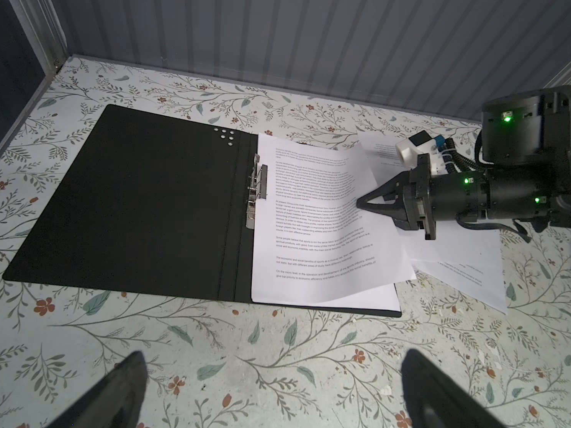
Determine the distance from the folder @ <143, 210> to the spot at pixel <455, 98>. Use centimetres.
81.5 centimetres

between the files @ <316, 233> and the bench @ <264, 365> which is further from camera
The files

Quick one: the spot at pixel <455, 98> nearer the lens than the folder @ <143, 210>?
No

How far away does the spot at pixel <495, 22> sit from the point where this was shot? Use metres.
0.591 metres

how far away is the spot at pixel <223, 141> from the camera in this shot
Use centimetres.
46.5 centimetres

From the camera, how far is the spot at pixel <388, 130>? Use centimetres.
62.4 centimetres

